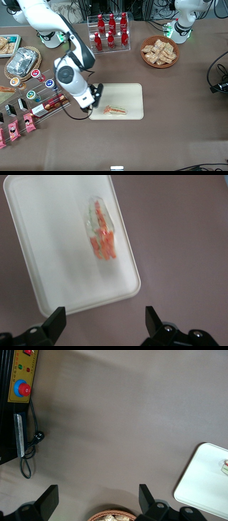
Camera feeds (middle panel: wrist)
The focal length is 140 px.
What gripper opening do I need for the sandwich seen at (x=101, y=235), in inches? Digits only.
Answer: 2.7
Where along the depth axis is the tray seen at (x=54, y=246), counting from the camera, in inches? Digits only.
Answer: 14.0
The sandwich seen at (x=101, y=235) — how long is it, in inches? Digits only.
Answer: 6.5
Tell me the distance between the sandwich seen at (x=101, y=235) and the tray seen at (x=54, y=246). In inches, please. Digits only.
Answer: 5.2
